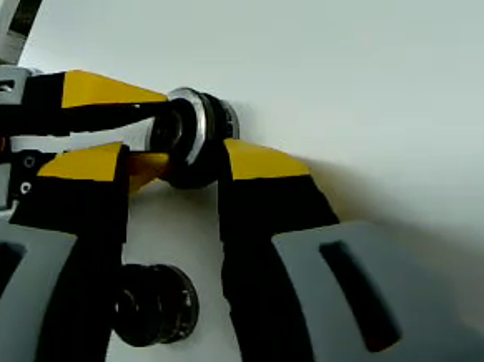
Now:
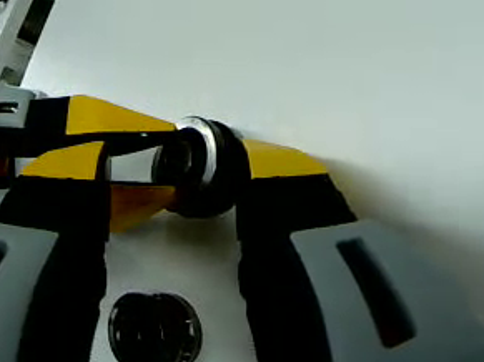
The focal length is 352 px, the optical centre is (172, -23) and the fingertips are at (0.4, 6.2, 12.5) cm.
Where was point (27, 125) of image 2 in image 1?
[24, 101]
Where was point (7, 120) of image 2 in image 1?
[4, 98]
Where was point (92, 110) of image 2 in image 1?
[86, 84]
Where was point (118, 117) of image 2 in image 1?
[112, 89]
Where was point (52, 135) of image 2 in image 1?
[49, 109]
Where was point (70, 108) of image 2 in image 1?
[65, 83]
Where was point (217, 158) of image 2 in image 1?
[206, 129]
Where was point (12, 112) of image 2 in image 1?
[9, 90]
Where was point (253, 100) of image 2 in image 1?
[246, 81]
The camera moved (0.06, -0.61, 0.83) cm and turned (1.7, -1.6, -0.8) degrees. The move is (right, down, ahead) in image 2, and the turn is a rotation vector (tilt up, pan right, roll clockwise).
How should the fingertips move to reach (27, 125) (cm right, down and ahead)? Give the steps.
In image 1: (24, 101)
Lens distortion: too large to triangulate
Depth by eye ≈ 13.7 cm
Right of the camera ≈ -6.5 cm
Down from the camera ≈ 6.6 cm
Offset = (right, down, depth) - fingertips = (-6.5, 6.6, 13.7) - (0.4, 6.2, 12.5) = (-6.9, 0.4, 1.2) cm
Is that point where the fingertips would close? no
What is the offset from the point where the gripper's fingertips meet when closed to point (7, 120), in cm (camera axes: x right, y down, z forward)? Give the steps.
In image 1: (4, 98)
Lens distortion: too large to triangulate
Depth by eye ≈ 14.0 cm
Right of the camera ≈ -7.6 cm
Down from the camera ≈ 6.6 cm
Offset = (right, down, depth) - fingertips = (-7.6, 6.6, 14.0) - (0.4, 6.2, 12.5) = (-8.0, 0.4, 1.5) cm
Is that point where the fingertips would close? no
